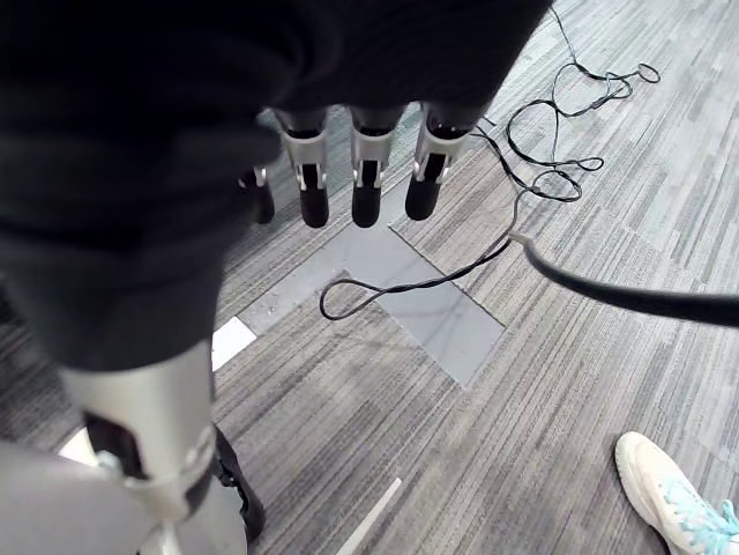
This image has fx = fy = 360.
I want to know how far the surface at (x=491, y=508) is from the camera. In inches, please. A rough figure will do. 21 inches
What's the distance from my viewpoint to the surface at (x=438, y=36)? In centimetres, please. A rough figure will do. 6 centimetres
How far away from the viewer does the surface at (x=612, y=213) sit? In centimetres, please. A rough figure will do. 82 centimetres
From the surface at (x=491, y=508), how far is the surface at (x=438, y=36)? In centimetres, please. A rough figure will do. 62 centimetres
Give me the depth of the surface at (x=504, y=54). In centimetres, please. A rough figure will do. 7 centimetres
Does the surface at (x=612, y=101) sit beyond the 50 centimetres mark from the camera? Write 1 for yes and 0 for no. 1
